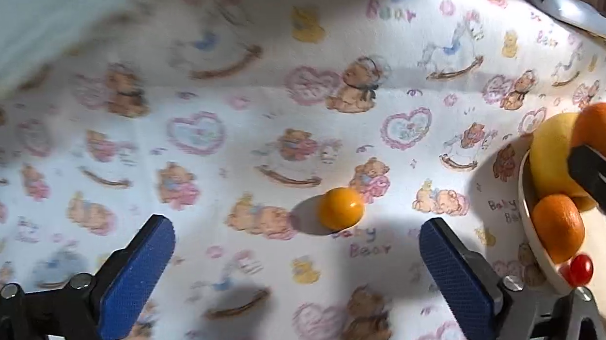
Query: If you cropped inward from the right edge of this photo, which would be cut off first, the yellow cherry tomato at x=340, y=208 or the yellow fruit at x=550, y=147?
Result: the yellow fruit
Query: If a robot sorting these two by position mixed up its rule and ordered them right-to-left instead of left-to-right, which comes first, the yellow fruit at x=550, y=147 or the yellow cherry tomato at x=340, y=208?
Result: the yellow fruit
